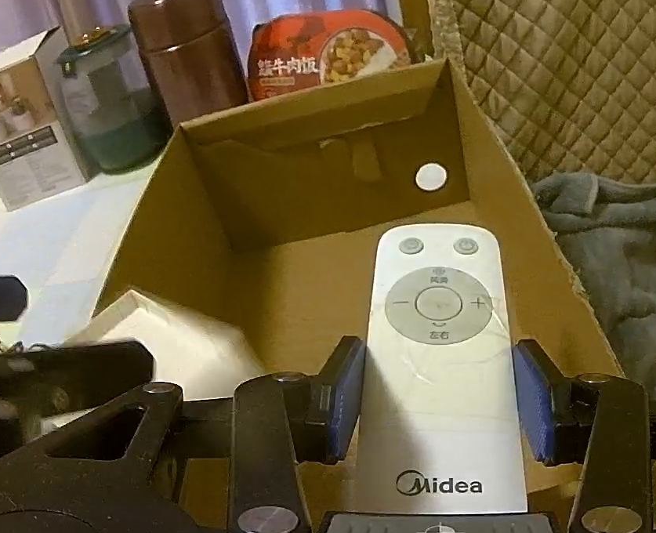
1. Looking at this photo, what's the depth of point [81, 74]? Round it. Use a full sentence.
The distance between the camera and point [81, 74] comes out to 62 cm.
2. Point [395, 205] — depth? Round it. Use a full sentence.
The estimated depth of point [395, 205] from the camera is 47 cm.
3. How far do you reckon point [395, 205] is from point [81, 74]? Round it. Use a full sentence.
The estimated distance from point [81, 74] to point [395, 205] is 42 cm.
